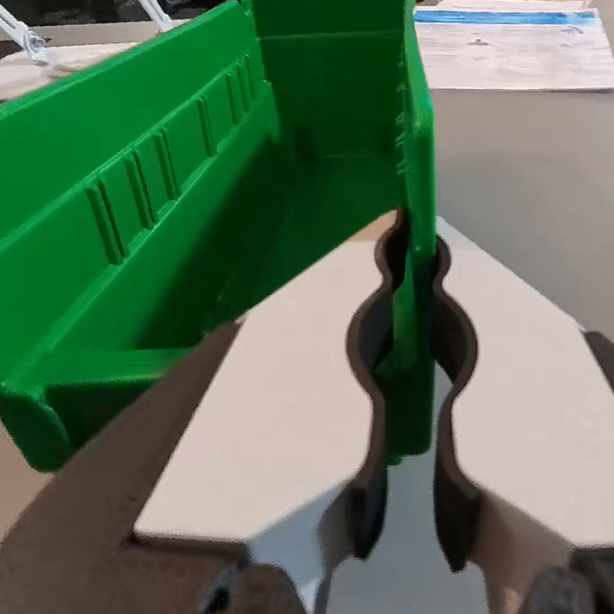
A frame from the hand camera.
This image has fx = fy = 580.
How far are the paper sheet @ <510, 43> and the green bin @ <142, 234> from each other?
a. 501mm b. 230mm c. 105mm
a

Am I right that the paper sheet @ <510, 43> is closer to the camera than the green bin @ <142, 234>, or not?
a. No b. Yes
a

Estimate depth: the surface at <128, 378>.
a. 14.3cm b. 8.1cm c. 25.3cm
a

